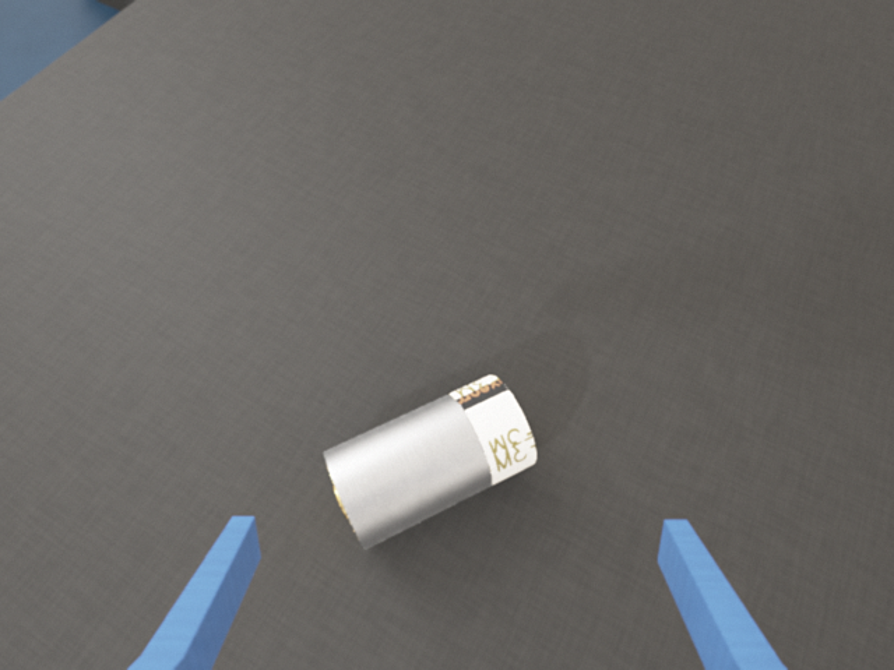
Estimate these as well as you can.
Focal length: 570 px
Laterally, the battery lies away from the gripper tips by 0.3 inches to the left.
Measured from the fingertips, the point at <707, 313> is 6.7 inches away.
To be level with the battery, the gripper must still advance 2.3 inches.
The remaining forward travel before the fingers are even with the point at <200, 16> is 10.5 inches.
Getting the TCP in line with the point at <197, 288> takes 4.2 inches to the left and 0.3 inches up.
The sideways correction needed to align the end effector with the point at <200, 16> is 5.6 inches to the left.
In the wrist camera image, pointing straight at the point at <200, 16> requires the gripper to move up.
